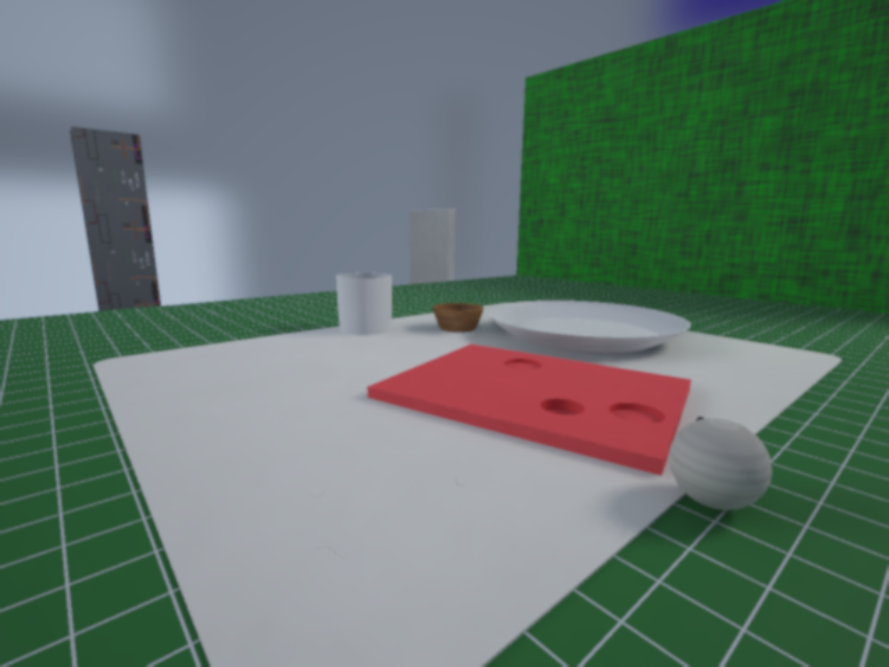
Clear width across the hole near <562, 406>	29 millimetres
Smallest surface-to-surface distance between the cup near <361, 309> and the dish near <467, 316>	50 millimetres
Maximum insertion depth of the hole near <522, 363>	4 millimetres
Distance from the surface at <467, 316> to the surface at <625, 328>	196 millimetres
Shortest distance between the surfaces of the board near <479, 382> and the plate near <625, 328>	33 millimetres
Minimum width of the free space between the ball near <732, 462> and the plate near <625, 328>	210 millimetres
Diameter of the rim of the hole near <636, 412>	34 millimetres
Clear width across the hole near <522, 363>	33 millimetres
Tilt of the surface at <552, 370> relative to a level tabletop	0°
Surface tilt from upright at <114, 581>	90°
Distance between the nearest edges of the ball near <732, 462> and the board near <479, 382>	9 millimetres
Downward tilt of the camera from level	13°
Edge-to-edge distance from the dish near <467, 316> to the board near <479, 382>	82 millimetres
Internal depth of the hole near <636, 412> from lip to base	5 millimetres
